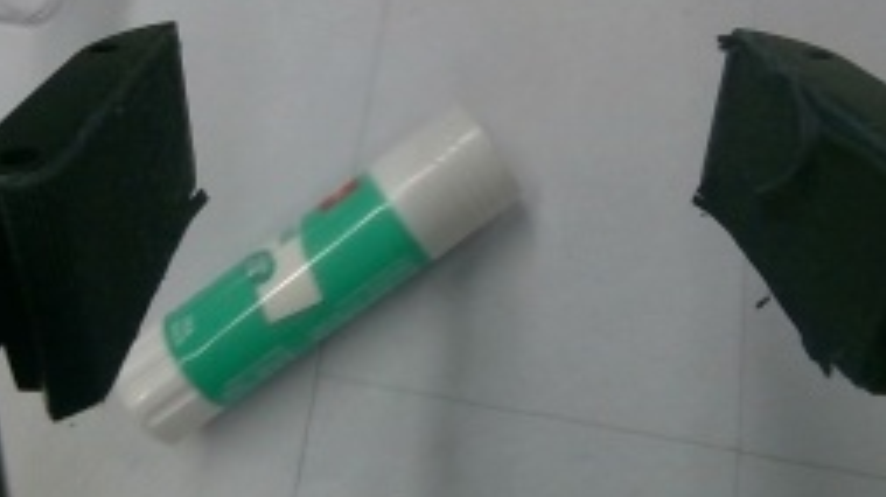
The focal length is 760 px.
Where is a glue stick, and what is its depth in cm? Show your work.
Pixel: (432, 190)
Endpoints: (128, 407), (491, 149)
Size in the image = sqrt((491 - 128)^2 + (407 - 149)^2) = 445 px
Real size ≈ 9.5 cm
Depth = focal length * real size / size in the image = 760 * 9.5 / 445 = 16.2 cm
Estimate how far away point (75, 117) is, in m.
0.083
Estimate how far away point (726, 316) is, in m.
0.165
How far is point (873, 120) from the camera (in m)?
0.080
